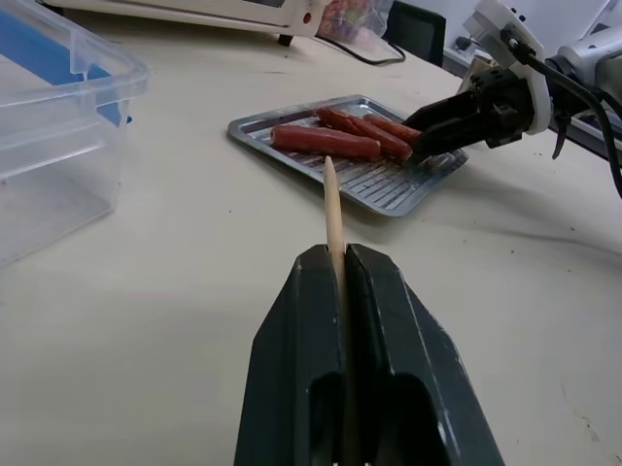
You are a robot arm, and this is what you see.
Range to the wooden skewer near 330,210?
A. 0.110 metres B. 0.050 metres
A
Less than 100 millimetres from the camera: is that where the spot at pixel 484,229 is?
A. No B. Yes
A
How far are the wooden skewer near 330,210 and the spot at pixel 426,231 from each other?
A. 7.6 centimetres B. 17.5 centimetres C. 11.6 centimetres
B
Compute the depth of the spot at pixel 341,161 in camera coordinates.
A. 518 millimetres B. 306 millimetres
B
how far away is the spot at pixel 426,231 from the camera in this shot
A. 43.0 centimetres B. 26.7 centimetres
B
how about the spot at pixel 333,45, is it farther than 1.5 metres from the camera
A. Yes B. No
B
